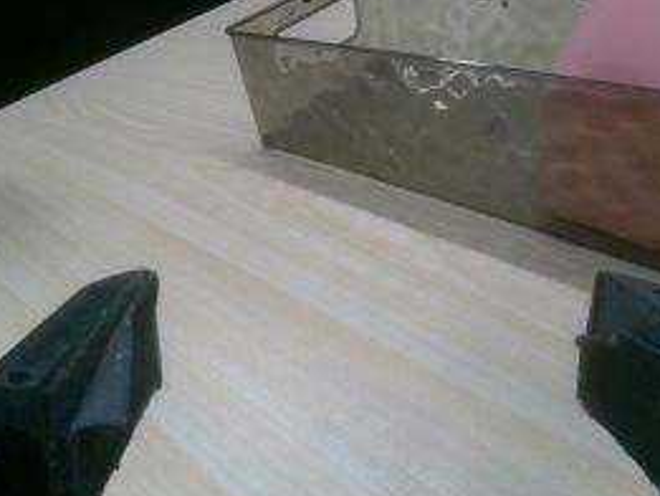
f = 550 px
For the surface at <658, 160> versus the surface at <570, 482>, closer to the camera is the surface at <570, 482>.
The estimated depth of the surface at <630, 411> from the camera is 8.5 cm.
Of the surface at <236, 231> and the surface at <471, 69>, the camera is closer to the surface at <471, 69>.
As far as I can tell, the surface at <335, 413> is 20.1 cm from the camera.
